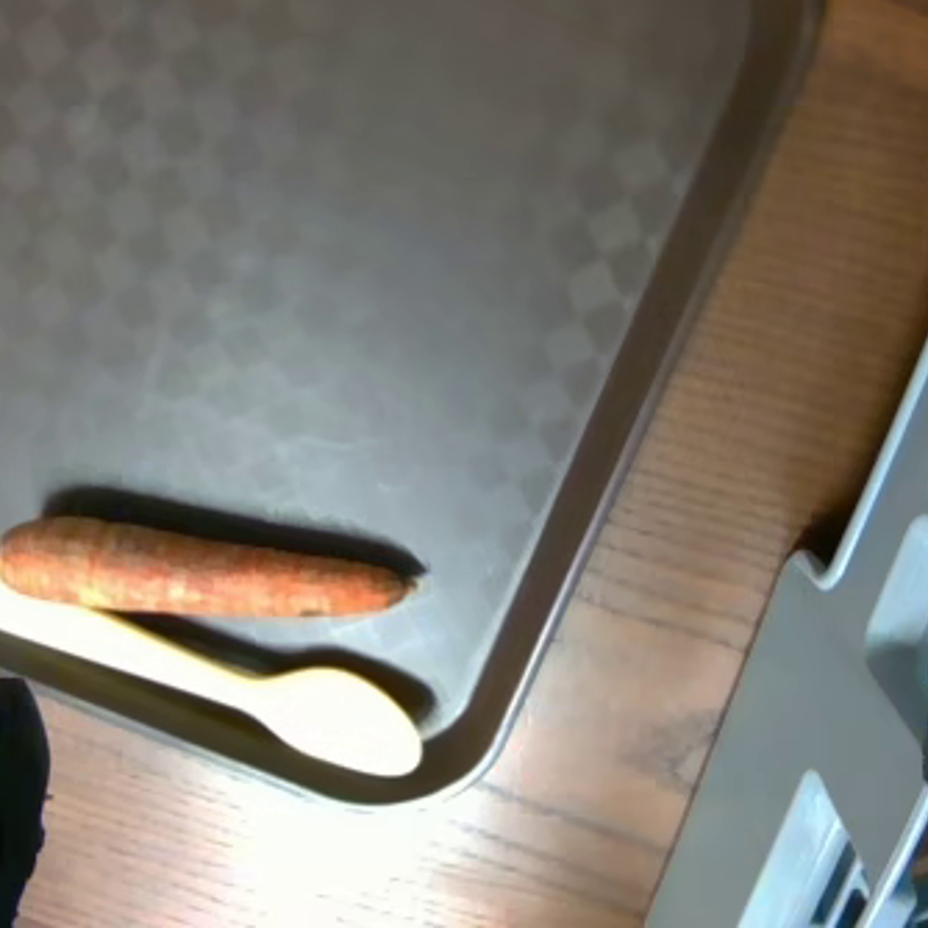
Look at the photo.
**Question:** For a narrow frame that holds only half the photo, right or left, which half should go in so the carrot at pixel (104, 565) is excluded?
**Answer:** right

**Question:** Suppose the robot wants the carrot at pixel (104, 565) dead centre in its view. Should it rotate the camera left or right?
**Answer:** left

